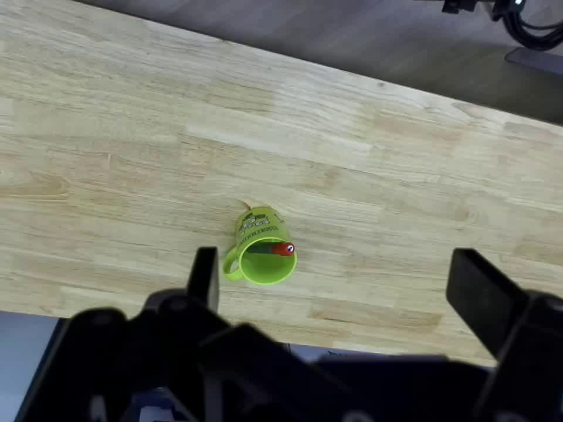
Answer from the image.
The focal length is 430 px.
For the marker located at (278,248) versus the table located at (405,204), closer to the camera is the marker.
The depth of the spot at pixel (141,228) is 68 centimeters.
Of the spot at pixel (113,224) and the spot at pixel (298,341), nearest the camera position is the spot at pixel (113,224).
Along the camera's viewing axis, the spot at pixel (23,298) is 71 centimeters out.
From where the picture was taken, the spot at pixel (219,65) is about 58 centimeters away.
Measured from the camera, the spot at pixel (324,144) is 66 centimeters away.
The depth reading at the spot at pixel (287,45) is 133 centimeters.
